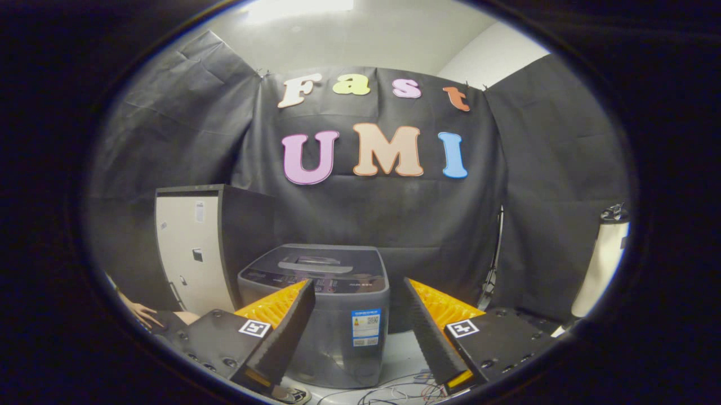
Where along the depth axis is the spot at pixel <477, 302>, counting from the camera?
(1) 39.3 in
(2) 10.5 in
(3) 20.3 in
1
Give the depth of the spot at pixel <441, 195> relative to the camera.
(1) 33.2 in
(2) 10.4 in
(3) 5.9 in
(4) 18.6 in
1
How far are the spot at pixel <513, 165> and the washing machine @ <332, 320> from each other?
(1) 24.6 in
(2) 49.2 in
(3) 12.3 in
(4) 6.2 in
2
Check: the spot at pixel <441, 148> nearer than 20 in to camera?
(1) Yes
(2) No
2
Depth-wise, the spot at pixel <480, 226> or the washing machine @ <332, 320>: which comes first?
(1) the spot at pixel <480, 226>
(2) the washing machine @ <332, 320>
2
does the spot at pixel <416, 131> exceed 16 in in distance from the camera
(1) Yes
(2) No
1
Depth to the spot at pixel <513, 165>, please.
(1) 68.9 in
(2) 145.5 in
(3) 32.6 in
3
